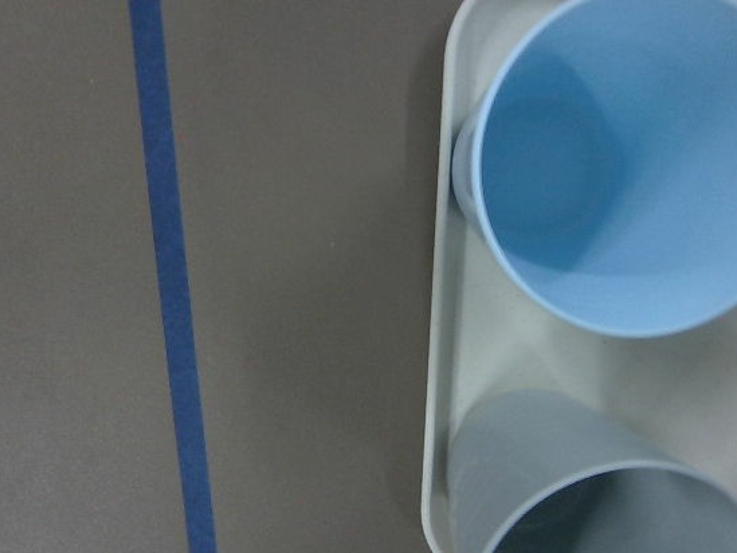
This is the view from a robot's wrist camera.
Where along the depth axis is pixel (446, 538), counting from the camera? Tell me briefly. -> From the viewpoint of this photo, pixel (446, 538) is 227 millimeters away.
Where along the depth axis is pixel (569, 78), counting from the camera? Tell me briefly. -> From the viewpoint of this photo, pixel (569, 78) is 191 millimeters away.
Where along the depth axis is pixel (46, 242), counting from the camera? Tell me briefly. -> From the viewpoint of this photo, pixel (46, 242) is 211 millimeters away.
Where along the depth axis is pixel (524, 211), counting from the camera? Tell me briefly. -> From the viewpoint of this photo, pixel (524, 211) is 214 millimeters away.
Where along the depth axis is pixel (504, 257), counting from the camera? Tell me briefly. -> From the viewpoint of this photo, pixel (504, 257) is 133 millimeters away.
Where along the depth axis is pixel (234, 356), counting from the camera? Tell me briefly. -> From the viewpoint of this photo, pixel (234, 356) is 220 millimeters away.
